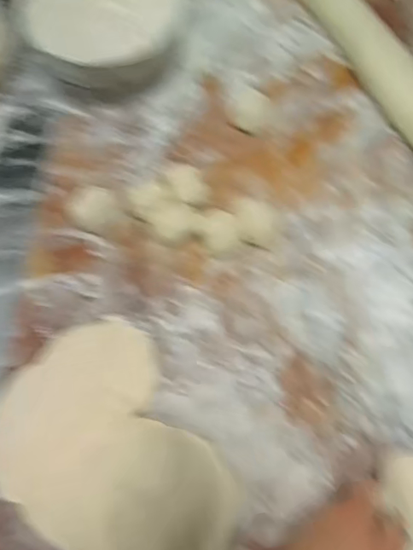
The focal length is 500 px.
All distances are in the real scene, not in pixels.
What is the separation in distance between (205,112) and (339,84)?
17.8 centimetres

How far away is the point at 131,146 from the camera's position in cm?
61.2

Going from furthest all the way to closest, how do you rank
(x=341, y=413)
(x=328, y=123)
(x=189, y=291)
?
(x=328, y=123) → (x=189, y=291) → (x=341, y=413)

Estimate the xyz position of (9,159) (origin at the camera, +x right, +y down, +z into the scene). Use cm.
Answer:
(-24.0, -14.2, 60.9)

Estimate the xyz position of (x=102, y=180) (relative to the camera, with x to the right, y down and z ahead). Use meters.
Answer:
(-0.122, -0.111, 0.587)

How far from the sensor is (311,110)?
0.624 meters

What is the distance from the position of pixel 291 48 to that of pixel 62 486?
0.583 m

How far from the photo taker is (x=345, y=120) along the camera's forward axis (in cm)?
61.6

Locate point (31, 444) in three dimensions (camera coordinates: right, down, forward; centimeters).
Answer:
(-16.2, 15.7, 47.6)

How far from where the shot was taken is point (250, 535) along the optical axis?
45.6 cm

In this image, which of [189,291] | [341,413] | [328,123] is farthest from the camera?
[328,123]

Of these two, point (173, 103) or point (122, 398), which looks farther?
point (173, 103)

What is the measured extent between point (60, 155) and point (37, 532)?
0.399 m

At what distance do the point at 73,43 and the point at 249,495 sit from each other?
0.527 metres

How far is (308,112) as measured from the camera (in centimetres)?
62.2

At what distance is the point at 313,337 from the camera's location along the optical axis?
51.8cm

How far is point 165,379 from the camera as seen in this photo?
50.2cm

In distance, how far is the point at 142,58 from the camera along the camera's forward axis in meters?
0.606

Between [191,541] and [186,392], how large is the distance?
12.6 cm

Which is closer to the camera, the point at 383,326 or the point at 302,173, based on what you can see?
the point at 383,326

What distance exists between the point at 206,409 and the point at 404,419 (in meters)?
0.187

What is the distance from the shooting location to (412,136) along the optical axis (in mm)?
600

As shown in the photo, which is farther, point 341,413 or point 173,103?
point 173,103
